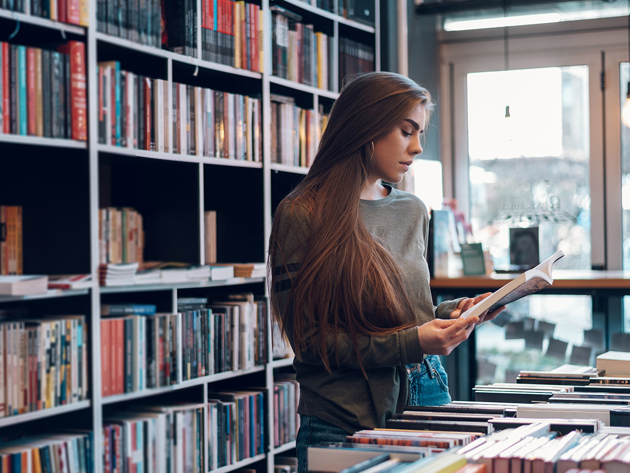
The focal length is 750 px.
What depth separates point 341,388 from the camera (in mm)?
1507

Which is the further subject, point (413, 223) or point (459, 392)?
point (459, 392)

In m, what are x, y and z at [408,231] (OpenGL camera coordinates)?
(0.21, 0.01, -1.72)

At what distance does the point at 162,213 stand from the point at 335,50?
1248mm

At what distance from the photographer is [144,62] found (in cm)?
250

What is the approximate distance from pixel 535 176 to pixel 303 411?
346cm

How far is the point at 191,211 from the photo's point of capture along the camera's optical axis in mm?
2600

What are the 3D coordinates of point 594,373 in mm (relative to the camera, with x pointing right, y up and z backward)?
(735, -360, -2016)

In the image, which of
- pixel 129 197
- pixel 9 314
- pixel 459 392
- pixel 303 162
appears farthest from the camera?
pixel 459 392

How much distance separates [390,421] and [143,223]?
5.22 ft

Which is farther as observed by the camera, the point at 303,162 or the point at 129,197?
the point at 303,162

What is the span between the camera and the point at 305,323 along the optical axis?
4.90 ft

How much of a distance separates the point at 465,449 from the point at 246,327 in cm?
176

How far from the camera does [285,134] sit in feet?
10.2

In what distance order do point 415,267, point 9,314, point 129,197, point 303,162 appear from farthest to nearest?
point 303,162 → point 129,197 → point 9,314 → point 415,267

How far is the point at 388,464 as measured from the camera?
3.39 ft

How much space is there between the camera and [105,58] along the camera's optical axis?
2451 millimetres

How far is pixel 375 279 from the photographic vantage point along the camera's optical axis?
153 centimetres

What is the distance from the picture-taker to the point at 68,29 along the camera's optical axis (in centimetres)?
212

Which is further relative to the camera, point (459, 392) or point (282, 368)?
point (459, 392)

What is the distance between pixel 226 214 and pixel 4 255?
1.08 metres

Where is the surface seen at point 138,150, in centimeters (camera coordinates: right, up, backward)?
(-56, 27, -238)

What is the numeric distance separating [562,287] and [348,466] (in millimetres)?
2528
